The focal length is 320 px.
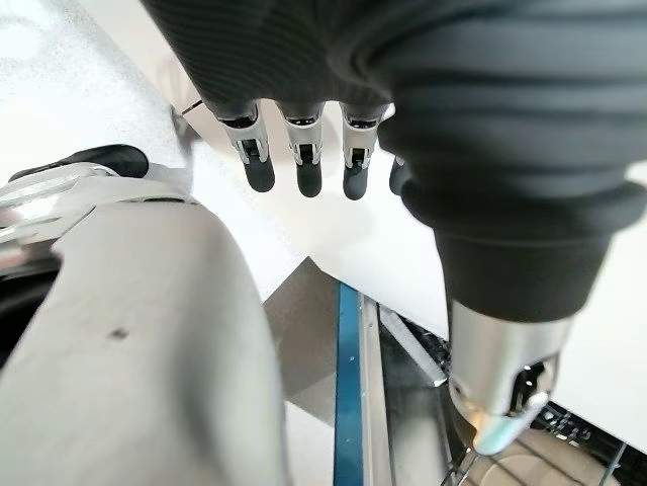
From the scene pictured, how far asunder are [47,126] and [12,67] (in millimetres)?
83

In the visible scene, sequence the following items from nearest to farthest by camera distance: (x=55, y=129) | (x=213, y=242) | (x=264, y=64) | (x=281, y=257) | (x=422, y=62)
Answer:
(x=422, y=62) < (x=264, y=64) < (x=213, y=242) < (x=55, y=129) < (x=281, y=257)

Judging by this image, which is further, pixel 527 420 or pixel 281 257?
pixel 281 257

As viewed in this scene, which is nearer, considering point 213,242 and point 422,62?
point 422,62

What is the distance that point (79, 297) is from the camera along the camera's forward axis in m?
0.118

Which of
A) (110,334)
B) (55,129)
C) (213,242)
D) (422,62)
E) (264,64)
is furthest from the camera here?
(55,129)

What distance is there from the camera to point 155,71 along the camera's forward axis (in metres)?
0.424

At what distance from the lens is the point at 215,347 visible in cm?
12.2

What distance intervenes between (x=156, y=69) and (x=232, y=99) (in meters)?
0.427

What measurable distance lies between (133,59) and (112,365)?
1.593 feet

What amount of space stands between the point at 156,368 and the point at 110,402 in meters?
0.015

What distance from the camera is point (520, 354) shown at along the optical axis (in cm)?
7.1

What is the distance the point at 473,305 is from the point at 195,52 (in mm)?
88

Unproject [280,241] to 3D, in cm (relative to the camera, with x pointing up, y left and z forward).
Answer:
(4.4, 11.2, 70.8)

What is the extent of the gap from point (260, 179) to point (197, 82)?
0.286 ft

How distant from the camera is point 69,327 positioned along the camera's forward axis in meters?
0.107

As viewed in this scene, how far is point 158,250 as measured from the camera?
0.486 feet

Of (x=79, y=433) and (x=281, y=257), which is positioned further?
(x=281, y=257)

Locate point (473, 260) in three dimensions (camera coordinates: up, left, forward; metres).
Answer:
(0.000, -0.028, 0.063)

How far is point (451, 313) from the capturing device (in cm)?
7.7

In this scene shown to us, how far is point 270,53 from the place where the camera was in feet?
0.241

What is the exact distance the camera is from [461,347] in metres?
0.079

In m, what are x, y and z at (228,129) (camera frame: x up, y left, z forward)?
(0.057, 0.044, 0.137)
